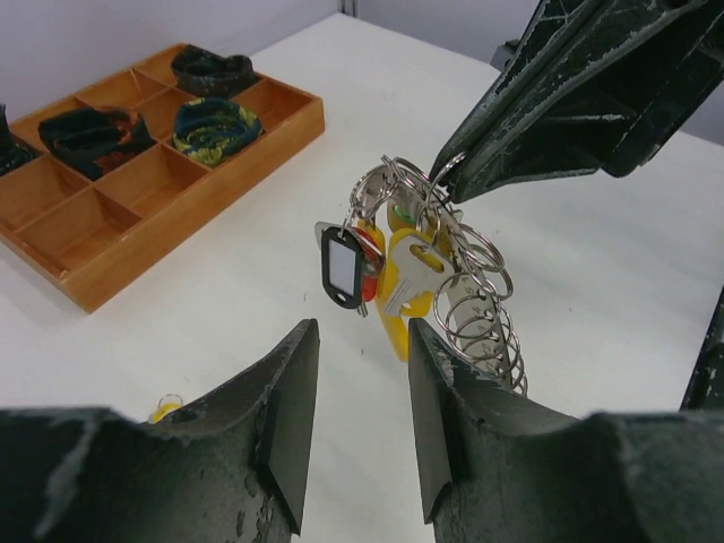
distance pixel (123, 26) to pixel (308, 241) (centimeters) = 38.9
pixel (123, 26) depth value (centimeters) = 55.3
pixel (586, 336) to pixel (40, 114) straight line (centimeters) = 63.5
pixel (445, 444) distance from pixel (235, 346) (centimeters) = 32.4
